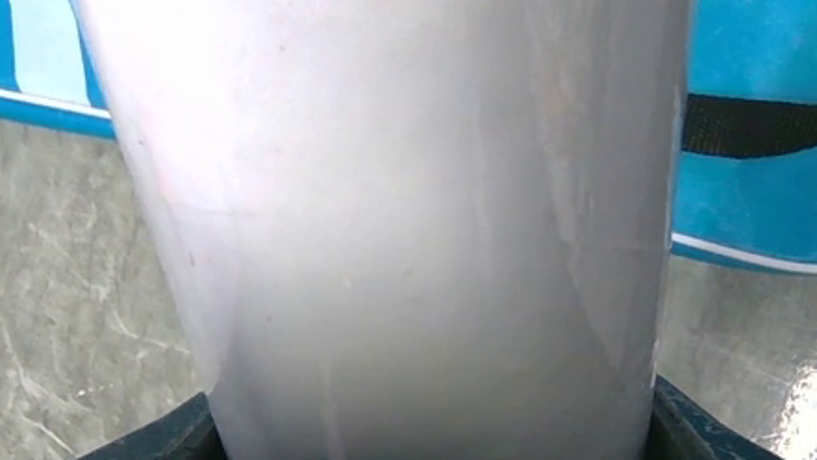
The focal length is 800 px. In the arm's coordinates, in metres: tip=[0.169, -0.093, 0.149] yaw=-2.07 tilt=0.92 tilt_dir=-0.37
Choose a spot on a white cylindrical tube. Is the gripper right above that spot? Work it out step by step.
White cylindrical tube: at (388, 6)
Where the gripper would land: (459, 378)
Gap right in the picture ~ 0.013 m (measured in the arm's xy plane; from this camera angle, the point appears left of the landing spot)
Gap up in the picture ~ 0.037 m
Picture right, in the arm's axes = (cos(yaw), sin(yaw)) = (cos(-2.07), sin(-2.07)) = (-0.479, -0.878)
Picture up, in the arm's axes = (-sin(yaw), cos(yaw)) = (0.878, -0.479)
Move = gap right * picture right + gap up * picture up = 0.013 * (-0.479, -0.878) + 0.037 * (0.878, -0.479) = (0.026, -0.029) m
New position = tip + move = (0.169, -0.093) + (0.026, -0.029) = (0.195, -0.122) m
Length of the move = sqrt(0.026**2 + (-0.029)**2) = 0.039 m
Lined up (within 0.02 m)? 0.039 >= 0.02, so no
